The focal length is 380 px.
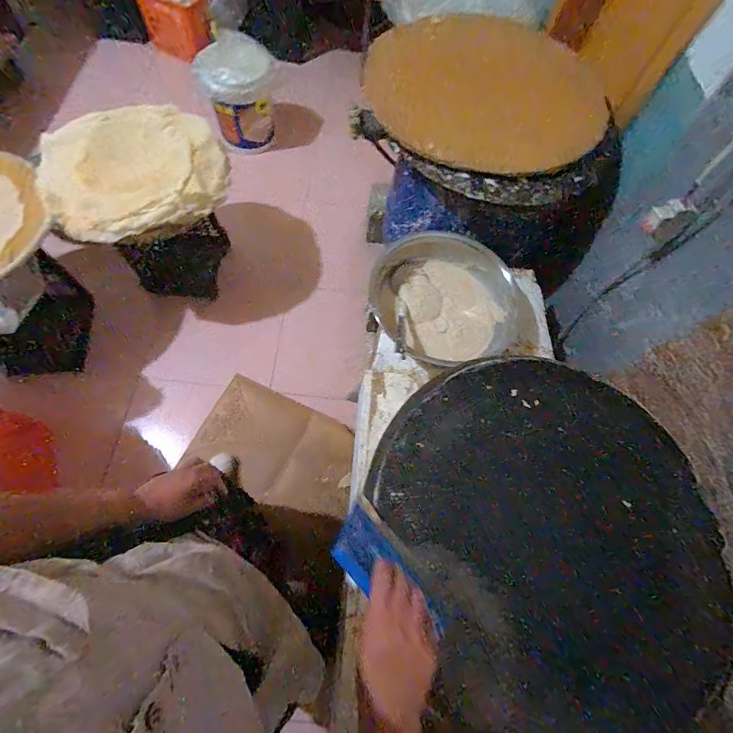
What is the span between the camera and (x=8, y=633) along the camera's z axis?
7.39 inches

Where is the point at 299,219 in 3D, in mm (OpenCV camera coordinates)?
(-273, -604, 1540)

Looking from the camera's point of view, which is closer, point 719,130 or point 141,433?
point 719,130

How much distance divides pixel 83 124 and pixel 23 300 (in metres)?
0.510

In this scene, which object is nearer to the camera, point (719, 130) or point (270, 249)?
point (719, 130)

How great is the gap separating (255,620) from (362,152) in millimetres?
1491

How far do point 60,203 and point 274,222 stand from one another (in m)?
0.722

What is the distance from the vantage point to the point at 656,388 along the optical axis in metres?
0.802

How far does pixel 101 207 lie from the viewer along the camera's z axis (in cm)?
98.8

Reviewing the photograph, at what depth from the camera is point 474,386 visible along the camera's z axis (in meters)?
0.604

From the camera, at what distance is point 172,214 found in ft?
3.355

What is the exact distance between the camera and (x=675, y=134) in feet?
2.717

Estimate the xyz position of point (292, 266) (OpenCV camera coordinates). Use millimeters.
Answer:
(-313, -424, 1586)

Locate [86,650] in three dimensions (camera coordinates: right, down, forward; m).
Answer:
(-0.151, 0.152, 0.202)

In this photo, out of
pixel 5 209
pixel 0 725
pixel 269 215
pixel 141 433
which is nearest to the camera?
pixel 0 725

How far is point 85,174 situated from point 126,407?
71.7 cm

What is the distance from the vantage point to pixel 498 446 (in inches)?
22.21

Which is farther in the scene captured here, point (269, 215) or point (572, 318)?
point (269, 215)

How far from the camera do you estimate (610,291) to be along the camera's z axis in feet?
3.140

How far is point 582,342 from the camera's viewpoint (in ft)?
3.302

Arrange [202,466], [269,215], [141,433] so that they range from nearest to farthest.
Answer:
[202,466], [141,433], [269,215]

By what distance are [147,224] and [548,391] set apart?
1057 millimetres

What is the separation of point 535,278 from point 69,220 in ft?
4.186
